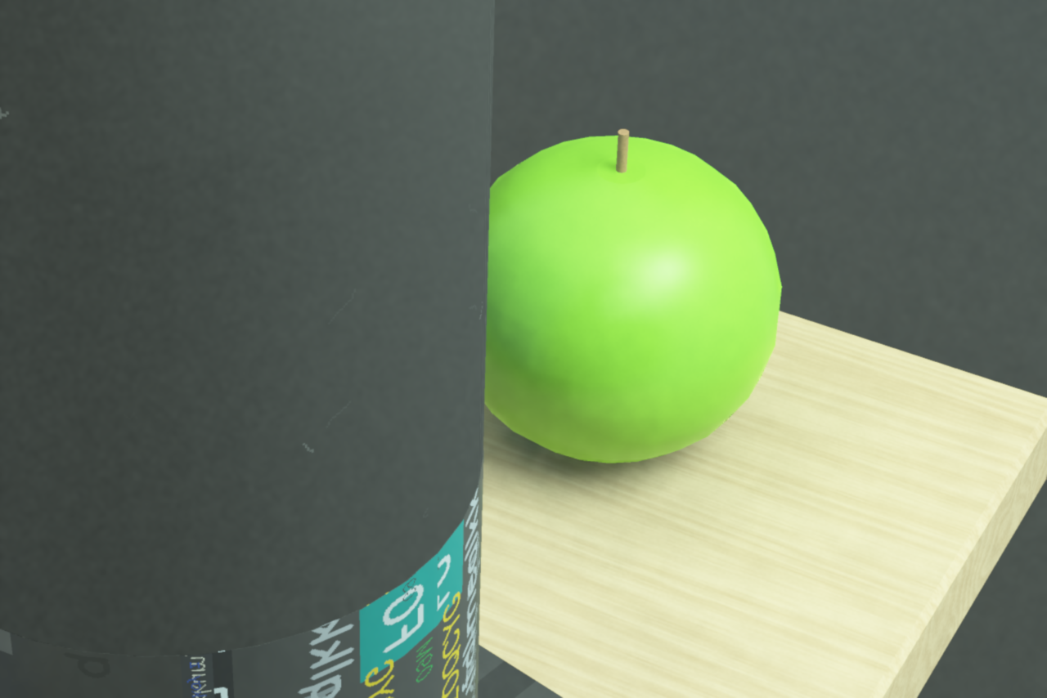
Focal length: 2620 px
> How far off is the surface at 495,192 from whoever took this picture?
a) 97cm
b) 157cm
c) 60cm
c
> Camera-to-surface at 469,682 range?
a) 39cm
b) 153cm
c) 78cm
a
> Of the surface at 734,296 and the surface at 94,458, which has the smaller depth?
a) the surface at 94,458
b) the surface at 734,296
a
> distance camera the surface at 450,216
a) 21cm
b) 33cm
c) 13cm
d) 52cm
b
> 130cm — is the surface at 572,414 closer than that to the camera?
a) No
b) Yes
b
